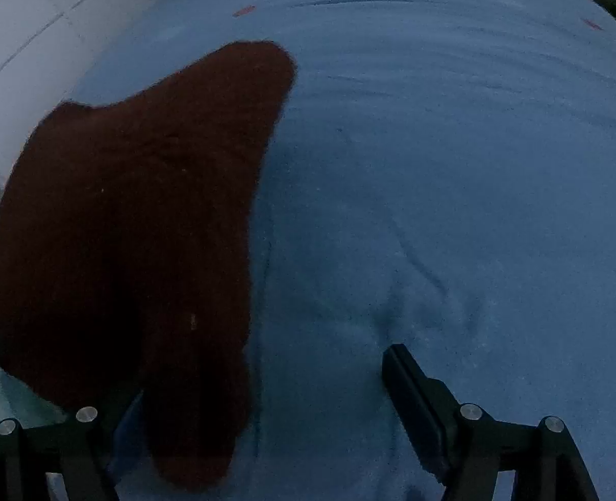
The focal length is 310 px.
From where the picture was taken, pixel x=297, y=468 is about 4.0 inches away.
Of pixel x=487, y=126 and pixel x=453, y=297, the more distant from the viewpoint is pixel x=487, y=126.
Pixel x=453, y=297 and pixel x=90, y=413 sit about 5.3 inches from each other.
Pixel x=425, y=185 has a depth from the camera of 5.9 inches.
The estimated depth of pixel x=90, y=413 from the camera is 2.5 inches.
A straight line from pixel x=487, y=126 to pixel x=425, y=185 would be 2.6 inches long.
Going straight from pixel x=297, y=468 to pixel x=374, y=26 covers 13.7 inches.
